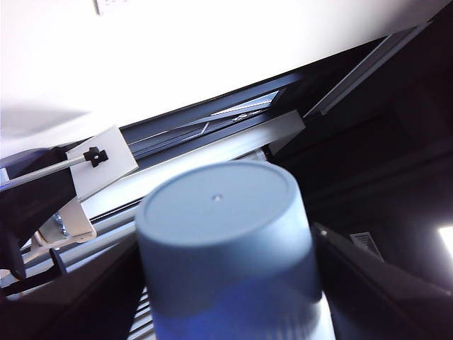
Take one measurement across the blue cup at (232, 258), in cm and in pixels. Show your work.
Physical span ≈ 5.5 cm
Opposite edges: (145, 275), (314, 244)
Span in pixels = √((314 - 145)² + (275 - 244)²) = 172 px
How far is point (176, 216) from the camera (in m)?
0.101
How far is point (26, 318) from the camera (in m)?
0.063
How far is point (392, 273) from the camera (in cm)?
9.1
